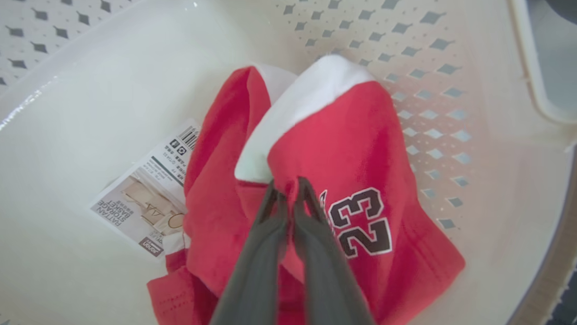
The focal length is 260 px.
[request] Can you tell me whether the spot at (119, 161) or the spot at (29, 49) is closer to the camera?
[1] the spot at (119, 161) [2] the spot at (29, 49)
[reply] [2]
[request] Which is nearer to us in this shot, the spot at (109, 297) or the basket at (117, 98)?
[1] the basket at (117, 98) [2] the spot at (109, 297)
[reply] [1]
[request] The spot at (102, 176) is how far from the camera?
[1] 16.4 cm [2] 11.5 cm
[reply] [1]
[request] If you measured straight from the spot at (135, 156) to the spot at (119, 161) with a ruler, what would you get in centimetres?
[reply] 1.0 cm
